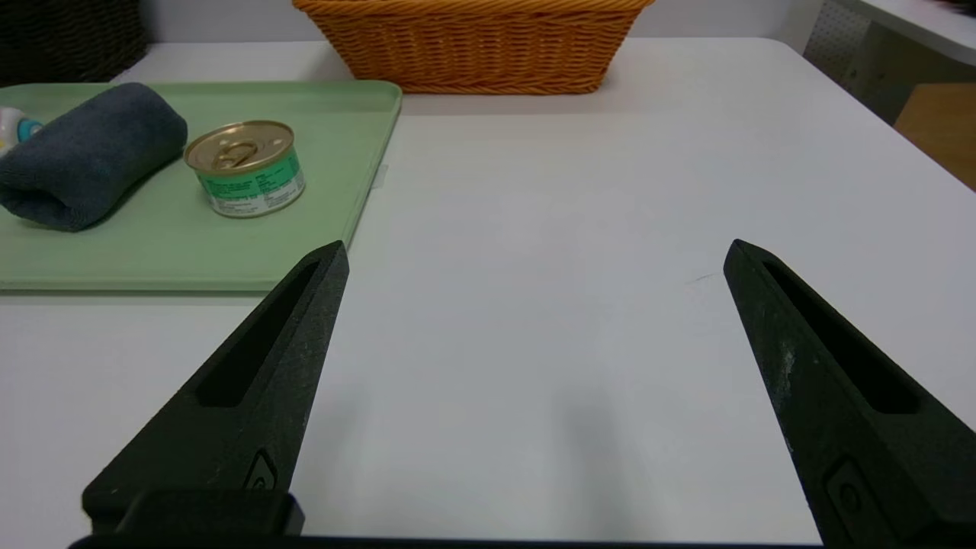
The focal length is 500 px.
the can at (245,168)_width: 58 millimeters
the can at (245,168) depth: 288 millimeters
